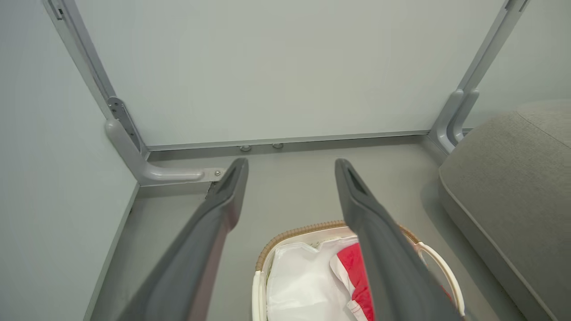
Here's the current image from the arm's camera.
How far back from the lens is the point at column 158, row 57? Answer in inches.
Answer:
18 inches
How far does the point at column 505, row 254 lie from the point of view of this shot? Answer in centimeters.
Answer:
39 centimeters
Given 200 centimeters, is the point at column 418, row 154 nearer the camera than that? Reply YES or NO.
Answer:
YES
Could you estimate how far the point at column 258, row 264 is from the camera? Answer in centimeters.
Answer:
33 centimeters
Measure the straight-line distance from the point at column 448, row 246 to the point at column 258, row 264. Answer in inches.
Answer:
19 inches
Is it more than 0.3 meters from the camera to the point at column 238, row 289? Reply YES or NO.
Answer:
YES
